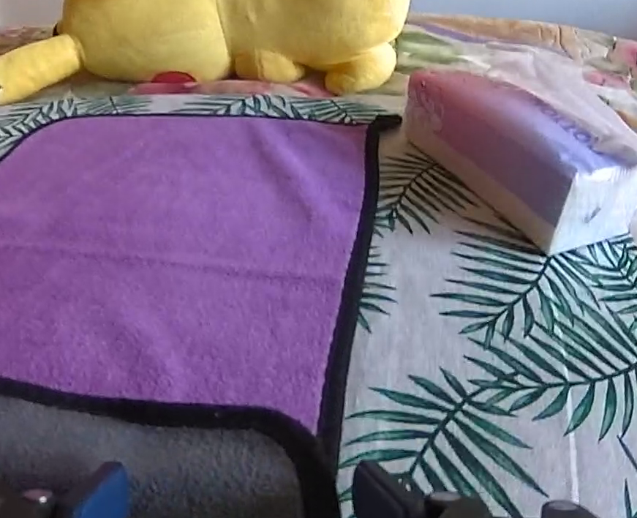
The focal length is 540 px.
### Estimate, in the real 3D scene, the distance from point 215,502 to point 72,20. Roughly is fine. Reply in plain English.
528 mm

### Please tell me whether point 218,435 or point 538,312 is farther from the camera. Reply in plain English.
Point 538,312, I'd say.

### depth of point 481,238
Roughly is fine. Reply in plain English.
Looks like 287 mm.

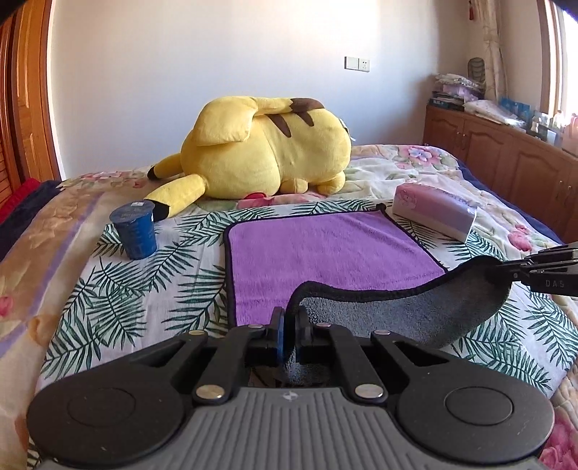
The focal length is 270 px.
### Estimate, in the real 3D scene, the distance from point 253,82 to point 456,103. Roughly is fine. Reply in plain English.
1237 mm

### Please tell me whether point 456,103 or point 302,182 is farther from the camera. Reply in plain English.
Point 456,103, I'd say.

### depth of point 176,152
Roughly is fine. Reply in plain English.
Looks like 1357 mm.

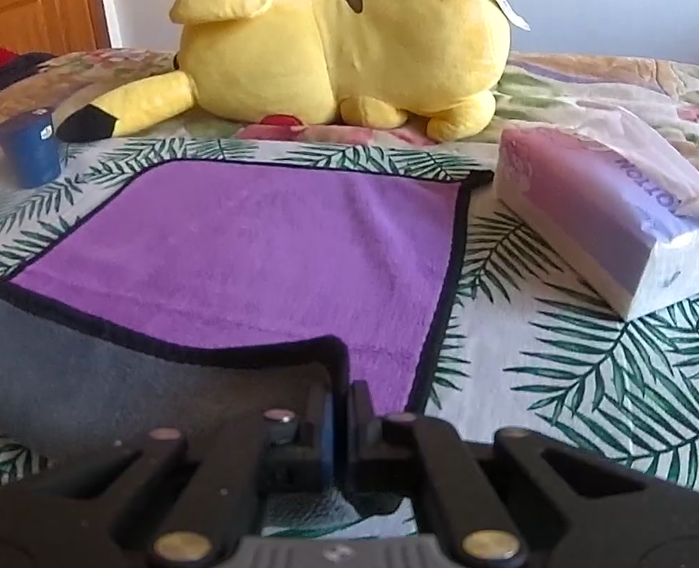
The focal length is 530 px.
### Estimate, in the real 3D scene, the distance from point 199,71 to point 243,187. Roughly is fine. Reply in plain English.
218 mm

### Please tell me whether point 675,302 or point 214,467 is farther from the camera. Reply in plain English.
Point 675,302, I'd say.

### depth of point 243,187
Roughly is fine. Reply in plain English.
Looks like 387 mm.

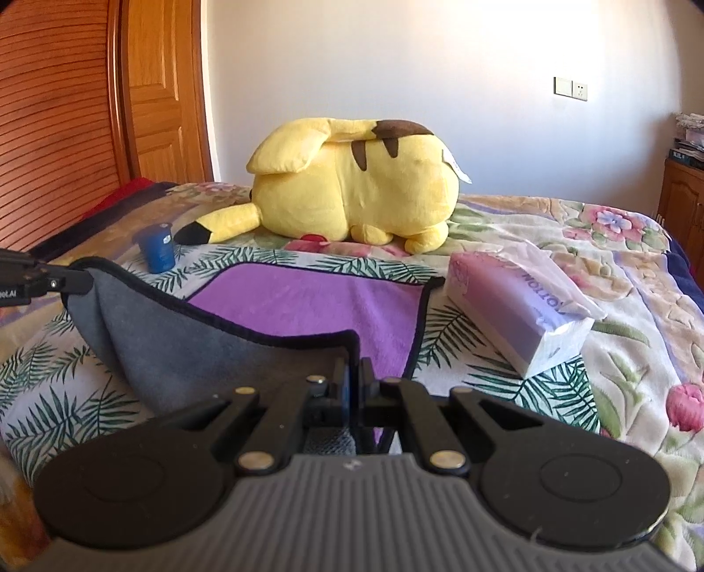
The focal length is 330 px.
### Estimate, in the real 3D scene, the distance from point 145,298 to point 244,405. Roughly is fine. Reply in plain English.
148 mm

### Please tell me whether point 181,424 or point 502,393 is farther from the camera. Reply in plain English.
Point 502,393, I'd say.

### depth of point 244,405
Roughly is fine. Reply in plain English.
Looks like 77 mm.

